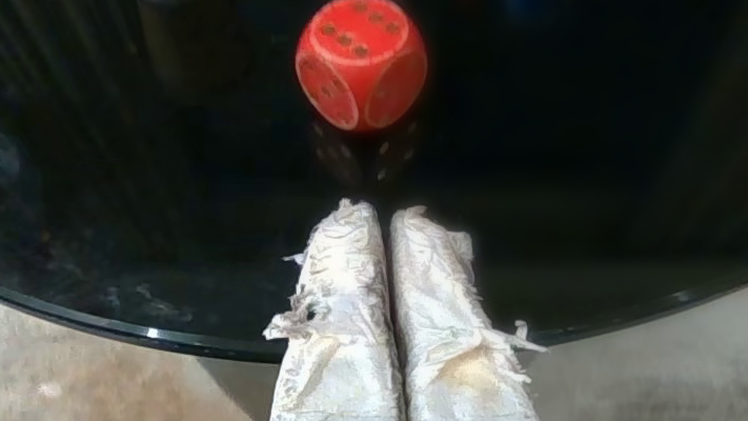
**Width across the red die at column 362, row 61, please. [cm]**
6.5cm

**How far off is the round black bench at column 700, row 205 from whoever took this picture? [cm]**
31.8cm

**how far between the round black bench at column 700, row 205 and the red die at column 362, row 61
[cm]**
17.6cm

